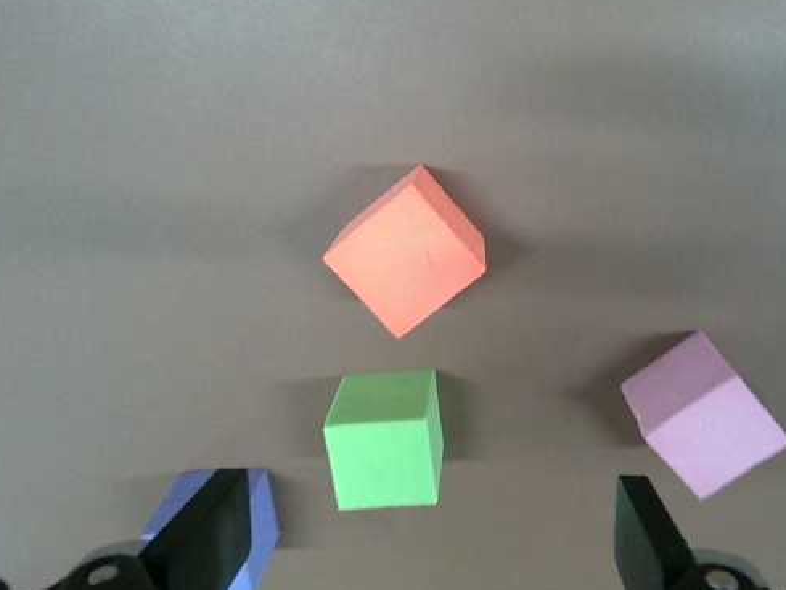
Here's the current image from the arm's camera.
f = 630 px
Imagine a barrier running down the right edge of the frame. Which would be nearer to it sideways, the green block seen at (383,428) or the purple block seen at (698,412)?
The purple block.
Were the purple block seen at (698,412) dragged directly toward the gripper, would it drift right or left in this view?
Left.
